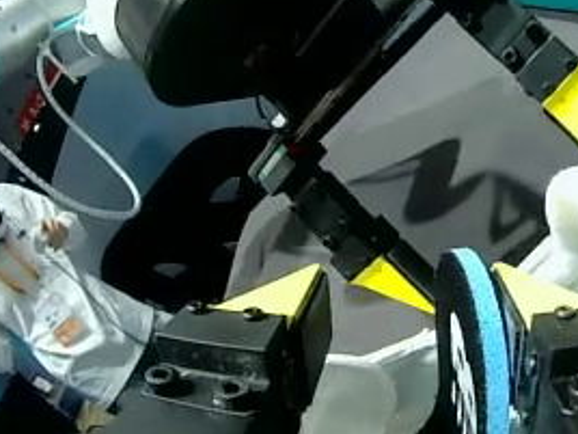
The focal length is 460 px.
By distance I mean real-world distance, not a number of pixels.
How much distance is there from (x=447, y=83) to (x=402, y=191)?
0.187 m

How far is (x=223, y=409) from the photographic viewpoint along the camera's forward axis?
3.06 inches

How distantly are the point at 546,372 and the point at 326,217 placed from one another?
13.9cm

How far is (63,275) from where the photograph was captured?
120.7 centimetres

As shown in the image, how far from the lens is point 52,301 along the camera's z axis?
1183 mm

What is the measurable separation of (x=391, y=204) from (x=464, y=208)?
0.413 feet

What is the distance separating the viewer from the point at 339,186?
201 mm

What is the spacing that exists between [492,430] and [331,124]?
14.7 cm

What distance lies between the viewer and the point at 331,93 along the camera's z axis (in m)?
0.183

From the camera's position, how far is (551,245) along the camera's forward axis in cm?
12.6

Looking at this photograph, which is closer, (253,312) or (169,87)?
(253,312)

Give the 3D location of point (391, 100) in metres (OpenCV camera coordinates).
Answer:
(0.162, -0.186, 0.701)

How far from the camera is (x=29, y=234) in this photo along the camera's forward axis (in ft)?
3.927

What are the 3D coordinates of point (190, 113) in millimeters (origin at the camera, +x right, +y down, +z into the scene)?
(-583, -568, 2581)

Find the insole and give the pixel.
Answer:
[475, 372]

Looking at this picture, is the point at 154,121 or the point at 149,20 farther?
the point at 154,121

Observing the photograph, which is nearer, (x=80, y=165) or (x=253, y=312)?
(x=253, y=312)

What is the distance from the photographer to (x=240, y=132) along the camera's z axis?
2.614 meters
